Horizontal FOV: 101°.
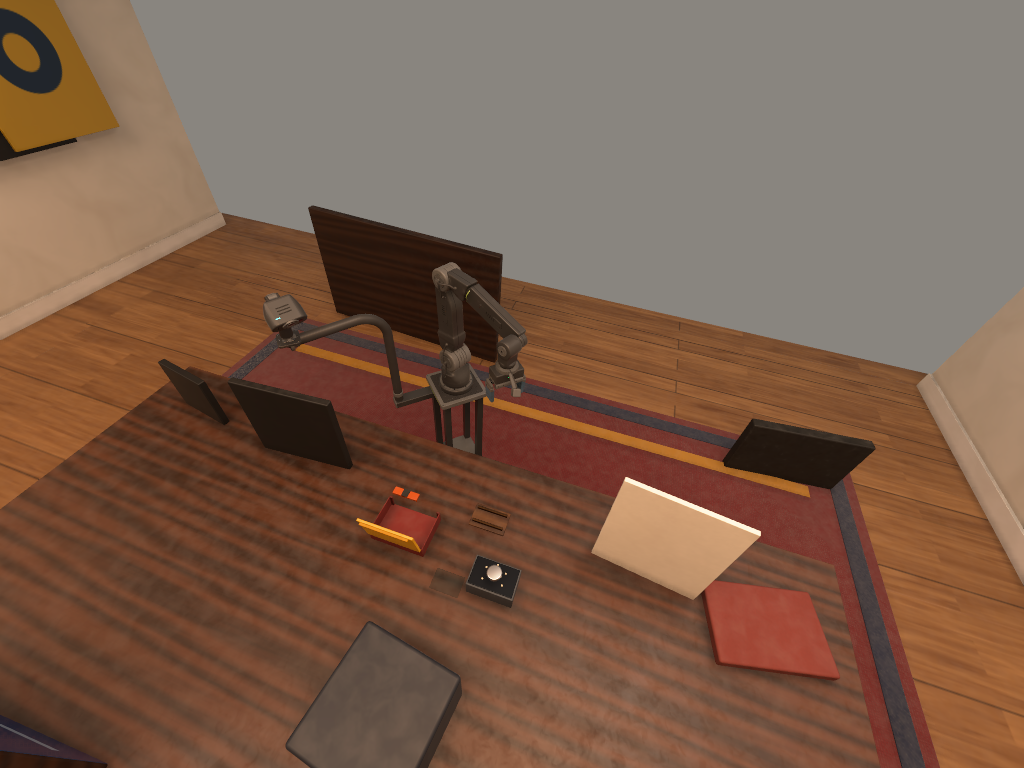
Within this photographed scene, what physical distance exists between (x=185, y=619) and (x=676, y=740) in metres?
1.304

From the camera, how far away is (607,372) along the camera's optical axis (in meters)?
3.118

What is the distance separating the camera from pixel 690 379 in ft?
10.246

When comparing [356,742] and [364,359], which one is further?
[364,359]

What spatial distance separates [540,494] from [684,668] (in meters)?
0.627

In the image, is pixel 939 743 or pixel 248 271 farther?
pixel 248 271

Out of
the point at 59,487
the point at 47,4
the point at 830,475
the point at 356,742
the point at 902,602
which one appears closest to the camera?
the point at 356,742

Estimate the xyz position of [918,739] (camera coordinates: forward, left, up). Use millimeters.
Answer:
(1670, -1607, -1405)

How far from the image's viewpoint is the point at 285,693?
104.0 centimetres

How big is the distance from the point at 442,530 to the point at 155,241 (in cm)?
417.8

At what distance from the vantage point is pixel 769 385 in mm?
3133

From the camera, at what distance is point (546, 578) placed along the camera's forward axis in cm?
127.6

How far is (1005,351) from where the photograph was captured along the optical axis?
8.614 feet

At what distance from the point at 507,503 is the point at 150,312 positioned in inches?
136.19

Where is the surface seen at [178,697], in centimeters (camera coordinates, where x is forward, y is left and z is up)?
(102.1, 80.6, -75.8)

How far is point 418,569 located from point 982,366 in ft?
12.214

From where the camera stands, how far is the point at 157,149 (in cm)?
358.2

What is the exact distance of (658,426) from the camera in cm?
273.8

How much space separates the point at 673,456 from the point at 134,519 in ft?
8.190

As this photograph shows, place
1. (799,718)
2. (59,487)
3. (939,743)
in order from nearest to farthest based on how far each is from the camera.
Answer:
1. (799,718)
2. (59,487)
3. (939,743)

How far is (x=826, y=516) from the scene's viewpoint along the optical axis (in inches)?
92.70

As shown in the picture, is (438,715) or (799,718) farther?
(799,718)

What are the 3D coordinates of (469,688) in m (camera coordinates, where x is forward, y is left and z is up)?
(1.071, 0.108, -0.772)
